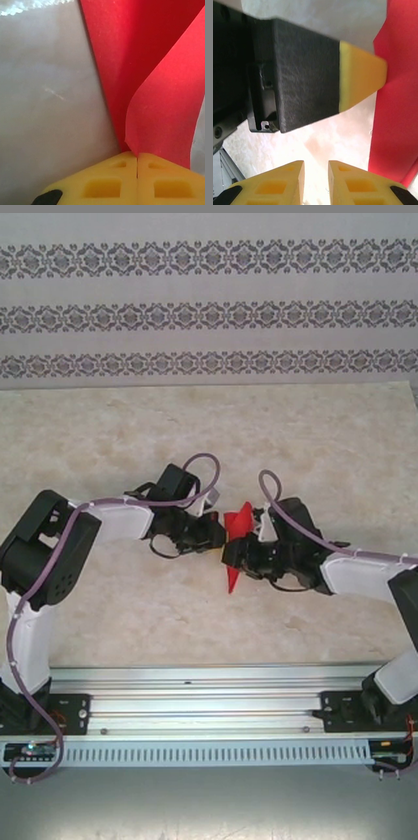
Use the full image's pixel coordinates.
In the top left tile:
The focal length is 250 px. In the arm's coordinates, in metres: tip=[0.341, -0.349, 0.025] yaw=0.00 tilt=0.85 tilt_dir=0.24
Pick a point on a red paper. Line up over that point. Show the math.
Red paper: pixel (152, 17)
Where the gripper would land: (125, 157)
Gap right in the picture ≈ 0.007 m
Gap up in the picture ≈ 0.054 m
Picture right, in the arm's axes = (cos(yaw), sin(yaw)) = (cos(0.00), sin(0.00)) = (1.000, 0.000)
Picture up, in the arm's axes = (-sin(yaw), cos(yaw)) = (0.000, 1.000)
Move = gap right × picture right + gap up × picture up = 0.007 × (1.000, 0.000) + 0.054 × (0.000, 1.000) = (0.007, 0.054) m
Target = tip + move = (0.341, -0.349) + (0.007, 0.054) = (0.348, -0.295) m
Distance to move = √(0.007² + 0.054²) = 0.054 m
Lined up to begin with (within 0.02 m)? 0.054 ≥ 0.02, so no
